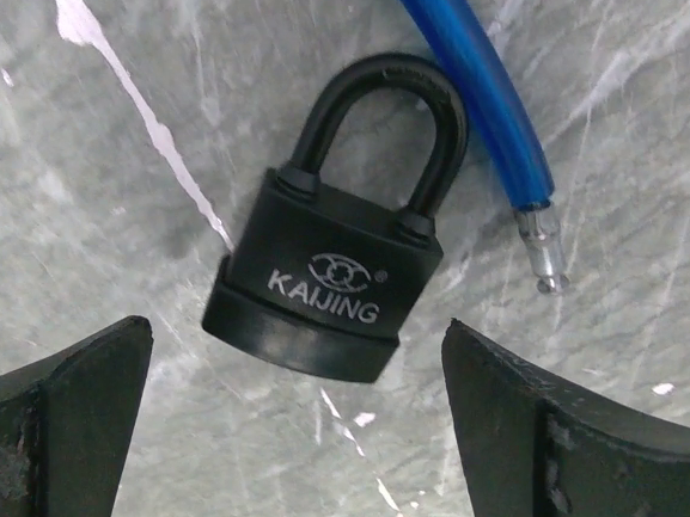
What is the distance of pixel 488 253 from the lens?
0.17 metres

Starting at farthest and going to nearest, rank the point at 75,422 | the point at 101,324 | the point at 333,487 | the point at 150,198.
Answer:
1. the point at 333,487
2. the point at 101,324
3. the point at 150,198
4. the point at 75,422

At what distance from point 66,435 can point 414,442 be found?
0.15 metres

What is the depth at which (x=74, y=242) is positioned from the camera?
157 mm

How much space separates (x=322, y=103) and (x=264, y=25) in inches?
0.94

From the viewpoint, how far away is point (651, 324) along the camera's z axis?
18.2 centimetres

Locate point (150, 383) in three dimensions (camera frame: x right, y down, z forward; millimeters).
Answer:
(-73, 47, 189)

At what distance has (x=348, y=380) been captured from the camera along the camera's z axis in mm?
151

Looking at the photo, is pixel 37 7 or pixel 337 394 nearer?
pixel 37 7

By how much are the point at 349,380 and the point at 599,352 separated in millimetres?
97

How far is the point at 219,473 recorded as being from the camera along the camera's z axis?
21.6 cm

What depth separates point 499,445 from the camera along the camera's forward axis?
0.341 ft

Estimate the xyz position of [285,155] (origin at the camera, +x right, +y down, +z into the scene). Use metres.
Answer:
(-0.017, -0.029, 0.146)

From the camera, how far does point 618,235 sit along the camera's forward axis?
163mm

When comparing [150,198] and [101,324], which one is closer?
[150,198]

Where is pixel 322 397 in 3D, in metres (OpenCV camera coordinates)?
(-0.009, 0.053, 0.195)

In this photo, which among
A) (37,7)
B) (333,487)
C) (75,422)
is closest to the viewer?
(75,422)

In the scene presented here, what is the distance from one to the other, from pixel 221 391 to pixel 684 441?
0.509 feet

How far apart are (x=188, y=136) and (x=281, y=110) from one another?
0.03m

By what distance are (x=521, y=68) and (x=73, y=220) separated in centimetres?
13.5

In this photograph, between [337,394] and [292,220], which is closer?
[292,220]

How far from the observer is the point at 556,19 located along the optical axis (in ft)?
0.43

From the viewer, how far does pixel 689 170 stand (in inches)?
6.04
